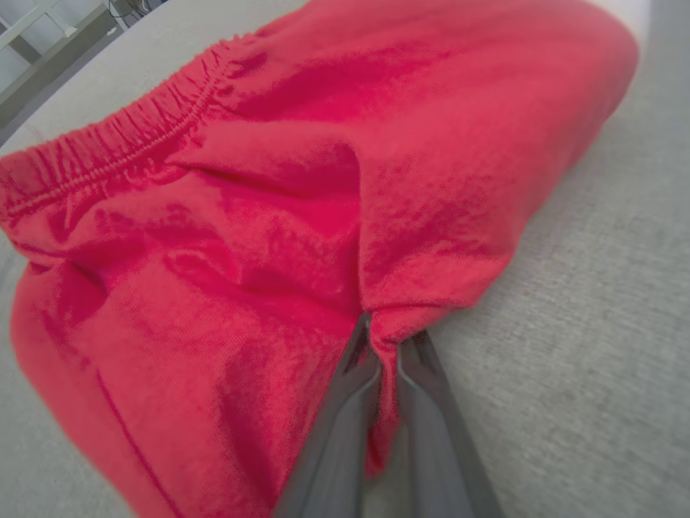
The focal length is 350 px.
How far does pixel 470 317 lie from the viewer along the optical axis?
0.323 feet

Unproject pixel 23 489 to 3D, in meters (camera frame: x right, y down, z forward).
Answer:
(-0.140, 0.100, 0.153)

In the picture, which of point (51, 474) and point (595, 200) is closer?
point (595, 200)

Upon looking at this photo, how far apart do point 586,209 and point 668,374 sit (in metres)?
0.051

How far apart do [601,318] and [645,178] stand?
0.158 feet

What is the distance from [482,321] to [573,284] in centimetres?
2.6

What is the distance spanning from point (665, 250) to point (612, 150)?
4.0 centimetres

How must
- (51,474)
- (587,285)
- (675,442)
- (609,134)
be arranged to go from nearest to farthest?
(675,442) < (587,285) < (609,134) < (51,474)

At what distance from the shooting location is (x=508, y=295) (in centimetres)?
9.7

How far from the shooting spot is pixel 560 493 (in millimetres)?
70

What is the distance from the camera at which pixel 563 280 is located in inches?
3.64

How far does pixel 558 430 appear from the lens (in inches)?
2.98

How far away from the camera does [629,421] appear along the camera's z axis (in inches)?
2.76

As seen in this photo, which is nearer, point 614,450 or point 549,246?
point 614,450

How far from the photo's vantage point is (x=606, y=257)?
0.090 metres

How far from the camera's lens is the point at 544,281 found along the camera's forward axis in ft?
0.310

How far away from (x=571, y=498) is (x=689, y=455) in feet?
0.088

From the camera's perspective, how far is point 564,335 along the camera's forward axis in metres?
0.085

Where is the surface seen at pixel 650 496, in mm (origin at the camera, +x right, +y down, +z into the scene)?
(64, 50, 63)

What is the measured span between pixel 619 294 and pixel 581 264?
0.042ft

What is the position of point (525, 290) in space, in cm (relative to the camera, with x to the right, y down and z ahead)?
(5.1, 0.9, 9.6)

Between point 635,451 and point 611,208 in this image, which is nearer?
point 635,451

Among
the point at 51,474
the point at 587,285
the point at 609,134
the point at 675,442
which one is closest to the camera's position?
the point at 675,442
